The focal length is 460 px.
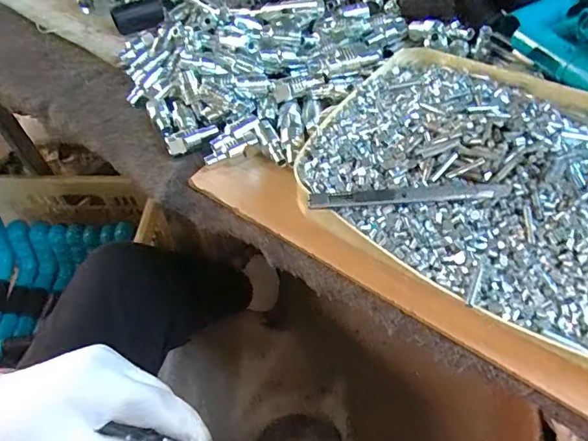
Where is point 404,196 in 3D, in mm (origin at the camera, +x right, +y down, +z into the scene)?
(78, -17, 327)

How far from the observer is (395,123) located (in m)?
0.38

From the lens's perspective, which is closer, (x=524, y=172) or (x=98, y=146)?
(x=524, y=172)

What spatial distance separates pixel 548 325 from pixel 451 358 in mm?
72

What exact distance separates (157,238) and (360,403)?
0.49 m

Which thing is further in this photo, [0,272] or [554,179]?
[0,272]

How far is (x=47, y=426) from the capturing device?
262 mm

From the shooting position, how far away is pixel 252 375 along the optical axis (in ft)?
2.94

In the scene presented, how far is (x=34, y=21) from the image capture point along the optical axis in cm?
62.9

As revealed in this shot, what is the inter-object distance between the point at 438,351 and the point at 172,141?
301 millimetres

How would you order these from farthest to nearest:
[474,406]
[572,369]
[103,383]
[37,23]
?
[474,406] → [37,23] → [572,369] → [103,383]

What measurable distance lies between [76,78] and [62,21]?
140mm

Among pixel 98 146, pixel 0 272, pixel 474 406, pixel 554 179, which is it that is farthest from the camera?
pixel 0 272

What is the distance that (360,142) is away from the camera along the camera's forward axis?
36.9cm

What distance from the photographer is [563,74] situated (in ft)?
1.38

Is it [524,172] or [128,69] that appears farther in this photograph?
[128,69]

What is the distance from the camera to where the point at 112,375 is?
27.6 cm

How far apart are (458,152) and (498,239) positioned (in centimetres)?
7.0

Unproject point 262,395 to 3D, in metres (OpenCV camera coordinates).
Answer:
(-0.059, 0.330, 0.873)

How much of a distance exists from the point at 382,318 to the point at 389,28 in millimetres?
337

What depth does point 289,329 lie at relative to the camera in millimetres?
937

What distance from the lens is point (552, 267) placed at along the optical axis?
0.30 metres

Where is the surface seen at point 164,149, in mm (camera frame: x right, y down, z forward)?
(-129, -70, 460)
